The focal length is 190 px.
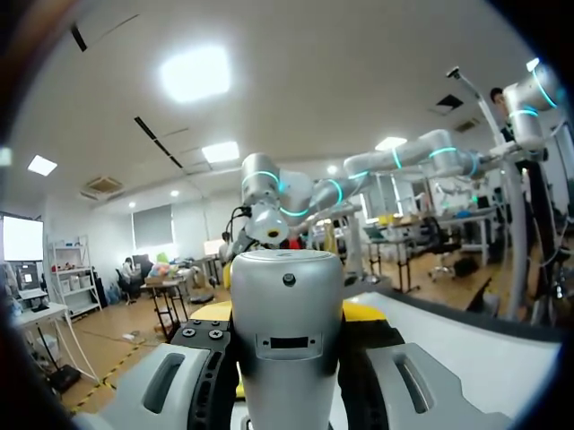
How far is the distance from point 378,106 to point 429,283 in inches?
105.18

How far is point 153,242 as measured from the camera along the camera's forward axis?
12.845 feet

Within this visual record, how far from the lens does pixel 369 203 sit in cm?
480.5

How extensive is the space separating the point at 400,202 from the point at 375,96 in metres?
3.36

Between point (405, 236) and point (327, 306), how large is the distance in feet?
7.79

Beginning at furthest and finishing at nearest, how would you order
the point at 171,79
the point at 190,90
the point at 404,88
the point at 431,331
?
1. the point at 404,88
2. the point at 190,90
3. the point at 171,79
4. the point at 431,331

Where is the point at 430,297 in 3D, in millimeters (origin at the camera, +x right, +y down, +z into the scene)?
(1590, 872, 1611)

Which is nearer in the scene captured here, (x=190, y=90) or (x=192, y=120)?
(x=190, y=90)

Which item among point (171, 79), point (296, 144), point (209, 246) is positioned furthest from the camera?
point (209, 246)

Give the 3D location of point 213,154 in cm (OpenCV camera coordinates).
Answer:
(-136.8, -117.1, 297.3)

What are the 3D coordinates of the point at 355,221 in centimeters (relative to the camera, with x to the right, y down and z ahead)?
(79.4, 0.2, 226.9)

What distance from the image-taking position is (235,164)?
3.69 meters

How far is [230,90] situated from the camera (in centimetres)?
165.4

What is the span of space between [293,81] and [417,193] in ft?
15.69

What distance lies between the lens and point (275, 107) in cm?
214.4

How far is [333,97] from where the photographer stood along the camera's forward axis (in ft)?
6.80

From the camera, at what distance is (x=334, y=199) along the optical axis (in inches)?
26.95

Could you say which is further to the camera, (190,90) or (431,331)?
(190,90)

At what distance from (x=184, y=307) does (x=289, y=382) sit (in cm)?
277.2

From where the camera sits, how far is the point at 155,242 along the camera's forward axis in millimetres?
3928

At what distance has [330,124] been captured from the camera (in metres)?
2.80

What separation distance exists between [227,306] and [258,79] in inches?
85.62

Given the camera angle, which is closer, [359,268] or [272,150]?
[359,268]
